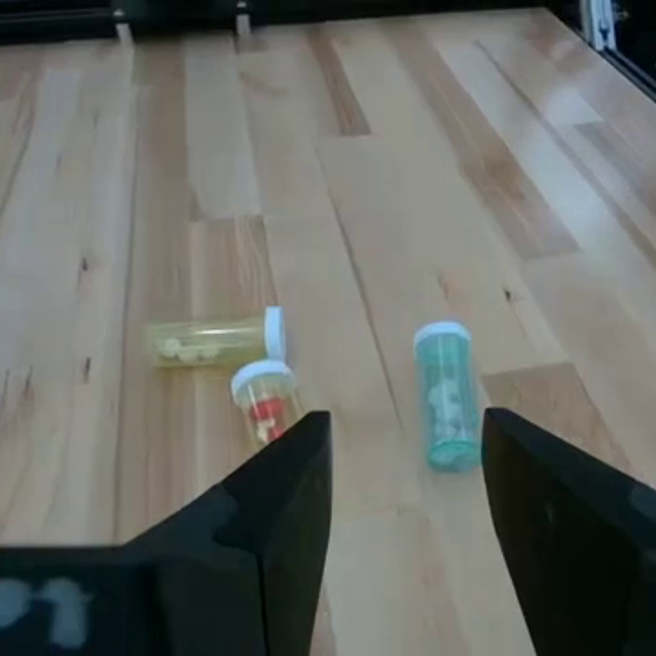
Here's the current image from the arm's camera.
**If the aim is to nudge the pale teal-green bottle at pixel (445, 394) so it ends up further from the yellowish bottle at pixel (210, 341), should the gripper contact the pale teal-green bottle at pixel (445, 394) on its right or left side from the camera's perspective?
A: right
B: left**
B

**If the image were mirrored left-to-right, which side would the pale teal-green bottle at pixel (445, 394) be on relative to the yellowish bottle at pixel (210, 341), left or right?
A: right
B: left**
B

